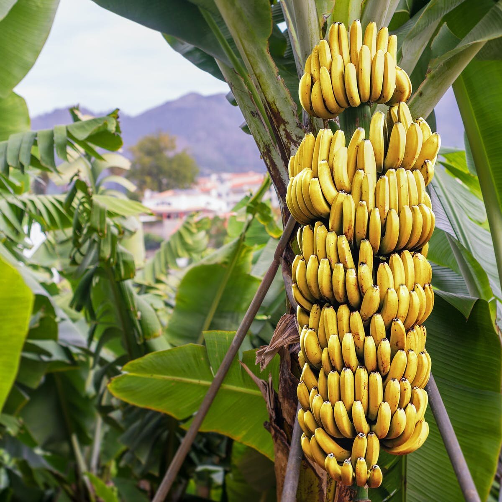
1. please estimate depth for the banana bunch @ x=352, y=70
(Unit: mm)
1986mm
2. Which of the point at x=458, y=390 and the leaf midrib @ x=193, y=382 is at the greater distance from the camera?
The leaf midrib @ x=193, y=382
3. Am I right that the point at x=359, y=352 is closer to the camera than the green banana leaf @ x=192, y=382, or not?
Yep
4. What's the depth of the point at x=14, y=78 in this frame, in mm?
3194mm
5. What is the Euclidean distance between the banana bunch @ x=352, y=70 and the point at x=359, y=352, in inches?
30.2in
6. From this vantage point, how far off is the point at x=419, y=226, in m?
1.971m
